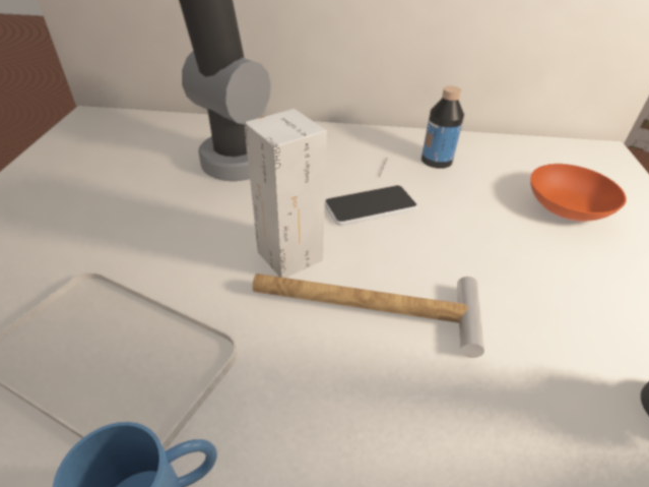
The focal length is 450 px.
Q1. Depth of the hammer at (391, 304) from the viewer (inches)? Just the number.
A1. 21.5

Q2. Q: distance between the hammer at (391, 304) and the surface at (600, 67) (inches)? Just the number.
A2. 26.6

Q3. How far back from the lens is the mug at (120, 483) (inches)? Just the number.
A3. 15.7

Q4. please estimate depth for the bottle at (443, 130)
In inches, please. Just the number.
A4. 30.9

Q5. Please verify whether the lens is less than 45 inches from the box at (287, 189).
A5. Yes

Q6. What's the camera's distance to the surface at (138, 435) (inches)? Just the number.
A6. 14.2

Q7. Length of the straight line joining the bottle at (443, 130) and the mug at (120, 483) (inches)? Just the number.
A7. 27.1

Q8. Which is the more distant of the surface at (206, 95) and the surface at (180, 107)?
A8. surface at (180, 107)

